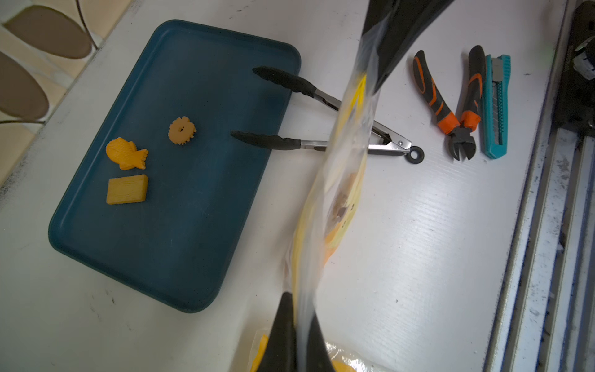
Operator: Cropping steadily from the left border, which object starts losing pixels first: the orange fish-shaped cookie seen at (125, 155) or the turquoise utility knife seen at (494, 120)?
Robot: the orange fish-shaped cookie
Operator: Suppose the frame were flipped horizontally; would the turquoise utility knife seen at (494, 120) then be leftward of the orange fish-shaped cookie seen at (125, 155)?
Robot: yes
